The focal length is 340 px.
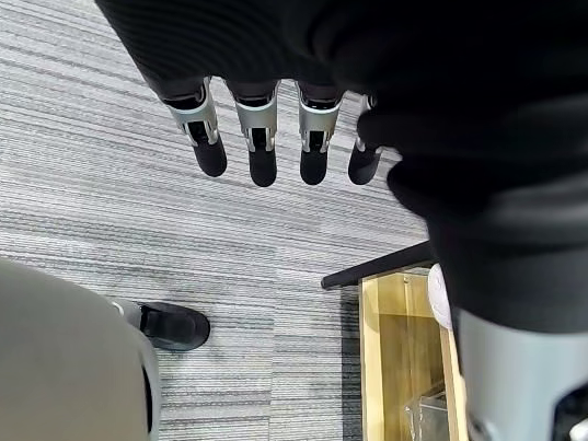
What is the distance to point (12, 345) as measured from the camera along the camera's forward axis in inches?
5.05

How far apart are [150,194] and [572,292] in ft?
2.06

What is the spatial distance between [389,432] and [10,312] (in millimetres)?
576

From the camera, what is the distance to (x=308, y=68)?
0.301 ft

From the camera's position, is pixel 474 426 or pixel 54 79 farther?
pixel 54 79

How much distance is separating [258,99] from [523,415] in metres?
0.13

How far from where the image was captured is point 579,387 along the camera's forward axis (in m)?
0.06

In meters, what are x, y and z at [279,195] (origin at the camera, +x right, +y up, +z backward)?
(-0.030, 0.051, -0.709)

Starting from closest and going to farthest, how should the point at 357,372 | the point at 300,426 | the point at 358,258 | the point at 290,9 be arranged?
the point at 290,9 → the point at 300,426 → the point at 357,372 → the point at 358,258

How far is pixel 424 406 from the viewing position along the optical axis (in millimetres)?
563

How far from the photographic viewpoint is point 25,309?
0.472 feet

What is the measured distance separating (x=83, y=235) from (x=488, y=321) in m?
0.60

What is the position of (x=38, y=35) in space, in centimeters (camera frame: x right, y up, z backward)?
(-44.9, 32.4, -61.5)

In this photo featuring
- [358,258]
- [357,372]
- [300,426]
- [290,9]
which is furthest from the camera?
[358,258]

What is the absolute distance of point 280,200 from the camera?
27.80 inches

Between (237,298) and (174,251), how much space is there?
137 mm

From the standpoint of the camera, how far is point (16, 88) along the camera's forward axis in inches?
22.59

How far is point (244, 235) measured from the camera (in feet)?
2.12

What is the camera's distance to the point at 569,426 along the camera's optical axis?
0.06 m

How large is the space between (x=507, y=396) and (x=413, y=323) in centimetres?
60.8

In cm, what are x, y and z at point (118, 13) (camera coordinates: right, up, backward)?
(-3.8, 4.4, -7.6)

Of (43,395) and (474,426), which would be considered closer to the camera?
(474,426)

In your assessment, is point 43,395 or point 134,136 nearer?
point 43,395
